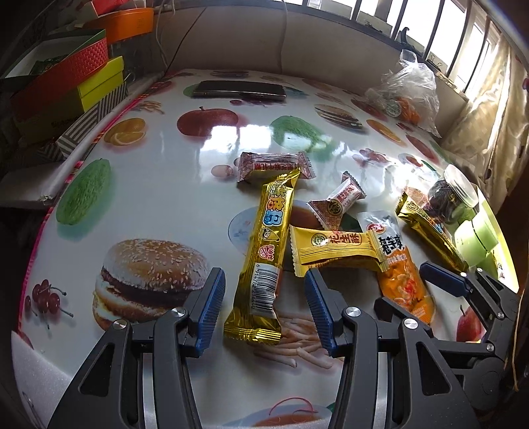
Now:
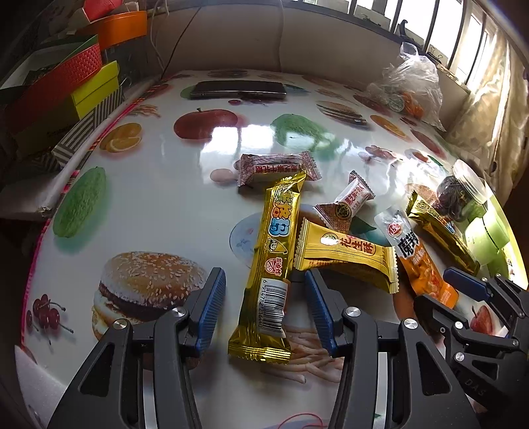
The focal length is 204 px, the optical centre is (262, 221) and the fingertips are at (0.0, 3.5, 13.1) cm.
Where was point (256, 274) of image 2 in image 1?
[250, 259]
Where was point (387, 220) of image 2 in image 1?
[377, 218]
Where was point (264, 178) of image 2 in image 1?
[262, 175]
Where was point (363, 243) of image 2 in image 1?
[349, 235]
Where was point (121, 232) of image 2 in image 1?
[125, 221]
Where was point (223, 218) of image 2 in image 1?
[221, 211]
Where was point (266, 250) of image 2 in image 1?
[260, 238]
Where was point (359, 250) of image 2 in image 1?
[349, 243]
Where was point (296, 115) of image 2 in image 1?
[294, 117]
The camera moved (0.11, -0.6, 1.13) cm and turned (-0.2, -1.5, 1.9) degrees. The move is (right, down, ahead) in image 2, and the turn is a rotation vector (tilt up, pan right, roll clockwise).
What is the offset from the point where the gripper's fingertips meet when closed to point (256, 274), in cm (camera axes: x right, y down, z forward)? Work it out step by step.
Same point in image 1: (250, 259)
Lens distortion: small
Corrected for the turn = (250, 259) rotated by (0.2, 1.5, -1.9) degrees = (257, 259)
Shift in y = 259 - 274 = -15 px
Pixels from centre = 259 - 221 = 38 px
Depth = (focal length * move down - pixels from centre * move ahead) / shift = (204 * (-0.6) - 38 * 1.13) / (-15) = (-122.4 - 42.94) / (-15) = -165.34 / (-15) = 11.0 cm
Right of the camera = (x - centre x) * depth / focal length = (256 - 262) * 11.0 / 204 = -0.3 cm
Down from the camera = (y - centre y) * depth / focal length = (274 - 221) * 11.0 / 204 = 2.9 cm
Offset = (right, down, depth) - fingertips = (-0.3, 2.9, 11.0) - (0.0, 3.5, 13.1) = (-0.3, -0.6, -2.1) cm
Between the fingers? maybe
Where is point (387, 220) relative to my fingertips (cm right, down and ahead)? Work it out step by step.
Same point in image 1: (377, 218)
Lens distortion: too large to triangulate
Estimated depth: about 15.8 cm
Right of the camera: about 11.2 cm
Down from the camera: about -0.1 cm
Offset = (right, down, depth) - fingertips = (11.2, -0.1, 15.8) - (0.0, 3.5, 13.1) = (11.2, -3.6, 2.7) cm
Between the fingers? no
